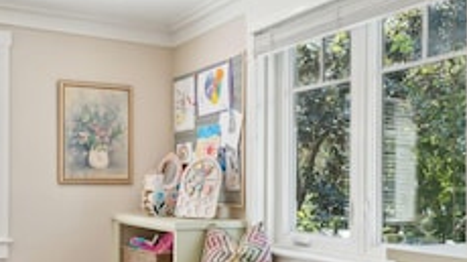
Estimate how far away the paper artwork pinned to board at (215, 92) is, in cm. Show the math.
Opposite edges: (213, 66), (213, 114)
Actual span ≈ 31.3 cm
Span in the image = 114 - 66 = 48 px
Focal length ≈ 600 px
Depth = focal length · actual span / span in the image = 600 · 31.3 / 48 = 391.2 cm
